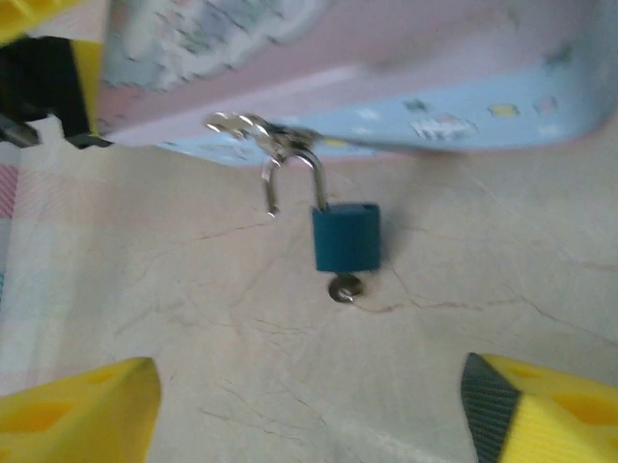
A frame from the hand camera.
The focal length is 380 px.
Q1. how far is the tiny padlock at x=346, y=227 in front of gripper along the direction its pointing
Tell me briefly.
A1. 5.1 cm or so.

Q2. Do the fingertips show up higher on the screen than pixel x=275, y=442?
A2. Yes.

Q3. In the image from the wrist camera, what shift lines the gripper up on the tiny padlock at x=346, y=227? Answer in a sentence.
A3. It needs 1.3 cm to the right and 1.6 cm up.

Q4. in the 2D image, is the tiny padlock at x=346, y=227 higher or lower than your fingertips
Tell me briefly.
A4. The tiny padlock at x=346, y=227 is higher in the 2D image.

